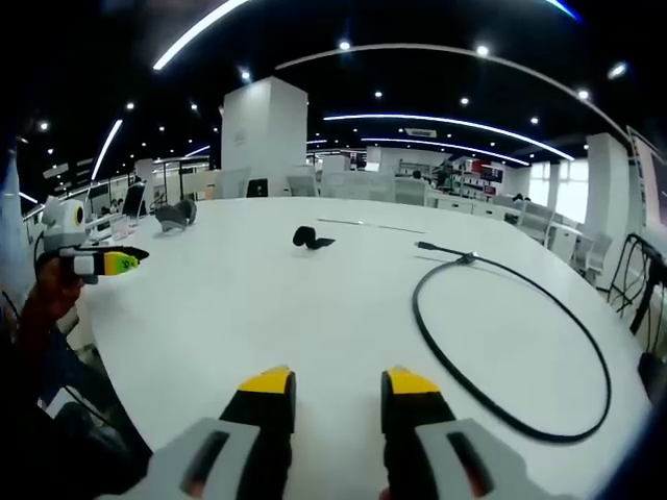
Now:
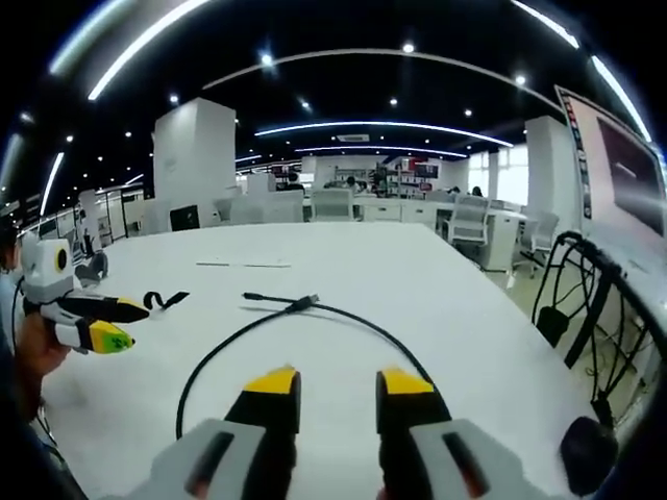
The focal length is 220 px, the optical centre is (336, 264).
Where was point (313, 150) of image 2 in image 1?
[379, 140]
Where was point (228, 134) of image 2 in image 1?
[300, 116]
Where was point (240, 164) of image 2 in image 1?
[309, 146]
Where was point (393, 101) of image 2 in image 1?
[463, 100]
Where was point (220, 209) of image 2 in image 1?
[292, 186]
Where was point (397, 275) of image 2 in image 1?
[514, 253]
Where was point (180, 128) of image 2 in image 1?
[252, 105]
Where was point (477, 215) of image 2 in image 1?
[541, 224]
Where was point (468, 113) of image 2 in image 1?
[534, 120]
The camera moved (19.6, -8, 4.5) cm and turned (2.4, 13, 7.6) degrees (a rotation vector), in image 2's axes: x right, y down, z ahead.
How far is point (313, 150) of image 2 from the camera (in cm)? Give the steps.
Match in image 1: (379, 140)
Lens distortion: too large to triangulate
Depth by eye ≈ 532.9 cm
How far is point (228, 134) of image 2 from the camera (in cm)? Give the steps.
Match in image 1: (300, 116)
Lens distortion: too large to triangulate
Depth by eye ≈ 285.3 cm
